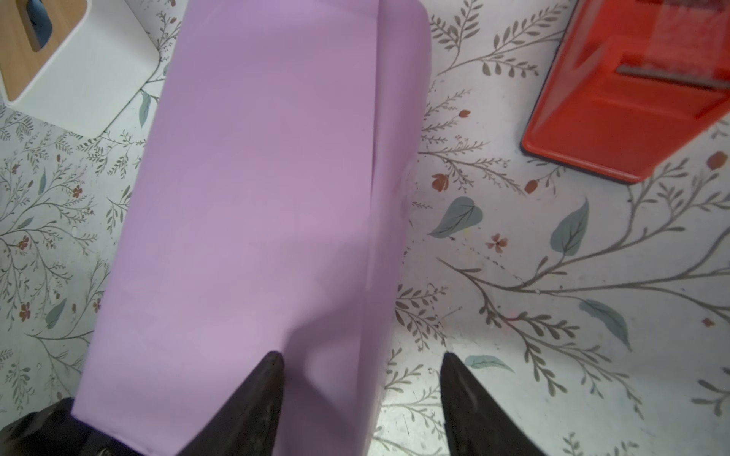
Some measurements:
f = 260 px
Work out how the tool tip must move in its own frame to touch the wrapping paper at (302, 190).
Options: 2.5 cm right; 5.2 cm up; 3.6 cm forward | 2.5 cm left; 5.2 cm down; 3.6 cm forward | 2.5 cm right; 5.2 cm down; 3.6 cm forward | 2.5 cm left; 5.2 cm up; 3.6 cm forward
2.5 cm left; 5.2 cm up; 3.6 cm forward
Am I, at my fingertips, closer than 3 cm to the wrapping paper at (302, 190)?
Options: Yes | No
No
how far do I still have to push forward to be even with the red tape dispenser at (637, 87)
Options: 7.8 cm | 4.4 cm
4.4 cm
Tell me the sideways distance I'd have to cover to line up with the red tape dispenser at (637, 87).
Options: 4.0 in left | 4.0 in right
4.0 in right
